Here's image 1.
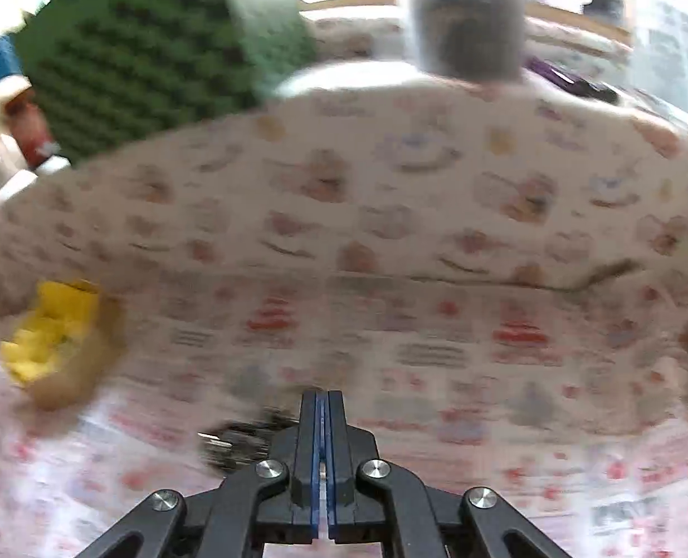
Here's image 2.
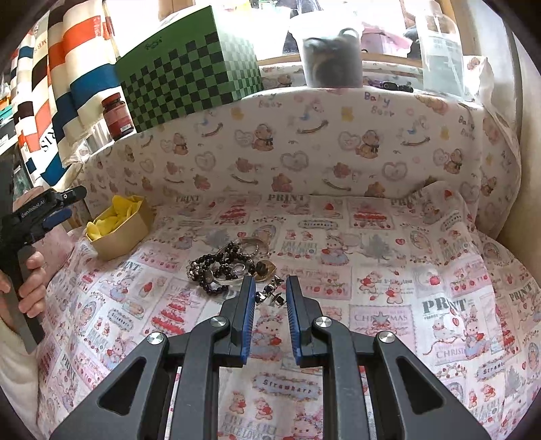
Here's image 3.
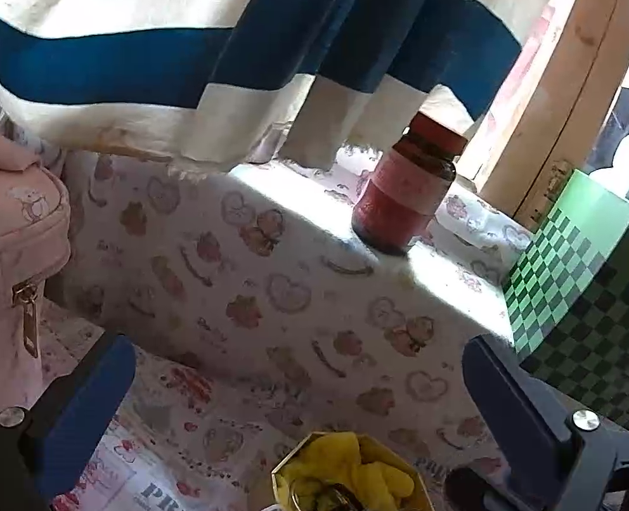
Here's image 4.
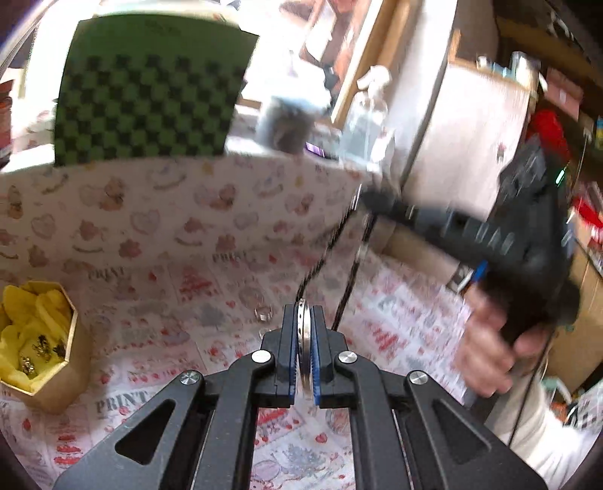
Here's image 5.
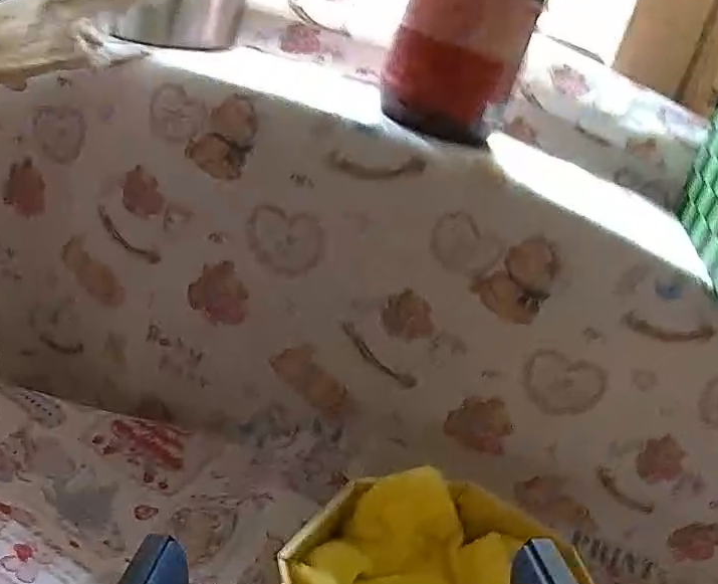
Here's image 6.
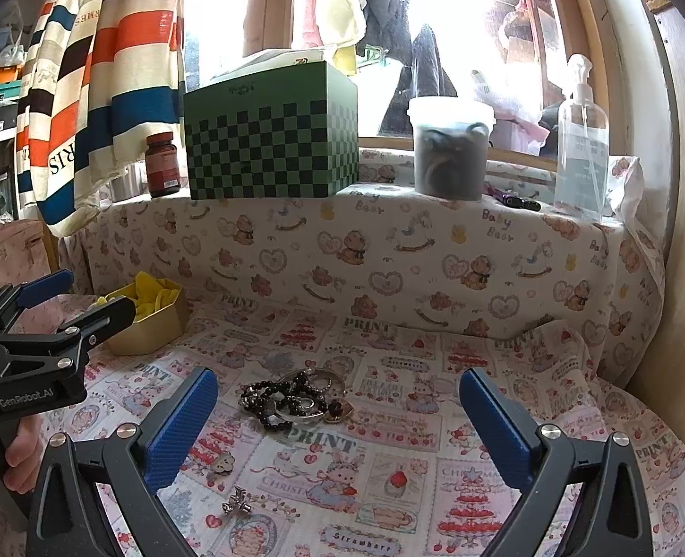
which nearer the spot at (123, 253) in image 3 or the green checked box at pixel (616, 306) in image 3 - The green checked box at pixel (616, 306) in image 3
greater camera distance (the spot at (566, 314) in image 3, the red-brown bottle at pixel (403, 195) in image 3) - The red-brown bottle at pixel (403, 195) in image 3
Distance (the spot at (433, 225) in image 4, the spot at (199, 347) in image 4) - 21.3 cm
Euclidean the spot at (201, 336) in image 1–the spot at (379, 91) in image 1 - 20.5 cm
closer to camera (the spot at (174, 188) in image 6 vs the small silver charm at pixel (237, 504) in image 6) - The small silver charm at pixel (237, 504) in image 6
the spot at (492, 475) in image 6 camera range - 14.0 cm
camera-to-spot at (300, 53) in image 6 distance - 23.7 cm
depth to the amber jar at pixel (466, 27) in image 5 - 22.6 cm
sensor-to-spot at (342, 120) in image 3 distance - 18.6 cm
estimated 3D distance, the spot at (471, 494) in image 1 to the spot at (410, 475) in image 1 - 1.6 cm
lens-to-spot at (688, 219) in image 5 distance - 27.6 cm
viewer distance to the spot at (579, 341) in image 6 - 22.5 cm
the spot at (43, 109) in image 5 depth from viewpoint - 27.0 cm
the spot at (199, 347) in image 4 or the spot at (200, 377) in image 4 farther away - The spot at (199, 347) in image 4
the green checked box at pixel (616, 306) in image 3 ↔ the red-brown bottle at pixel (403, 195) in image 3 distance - 17.0 cm
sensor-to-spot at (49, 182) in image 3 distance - 13.3 cm
